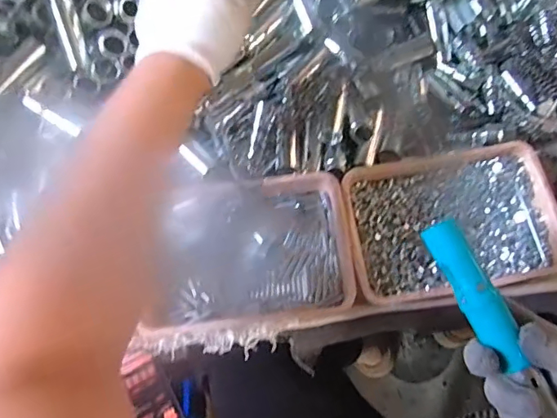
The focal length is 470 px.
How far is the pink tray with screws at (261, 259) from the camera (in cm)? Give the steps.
Opposite edges: (142, 317), (355, 295)
Actual size ≈ 20.9 cm
Size in pixels = √((355 − 142)² + (317 − 295)²) = 214 px
Distance from the camera = focal length × actual size / size in pixels = 470 × 20.9 / 214 = 45.9 cm
